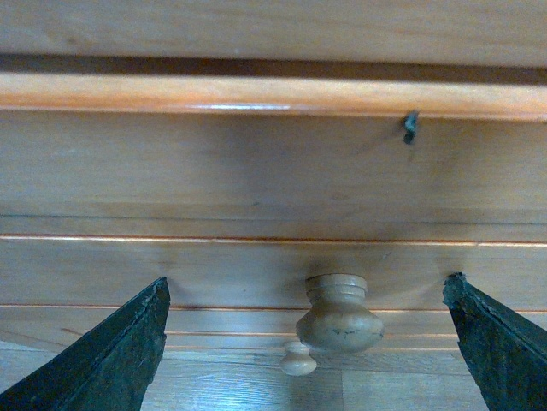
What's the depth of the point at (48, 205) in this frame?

3 in

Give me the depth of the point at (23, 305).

5 in

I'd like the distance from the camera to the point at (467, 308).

3 in

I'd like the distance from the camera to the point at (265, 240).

3 in

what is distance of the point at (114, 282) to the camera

4 in

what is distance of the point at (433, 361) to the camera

16 in

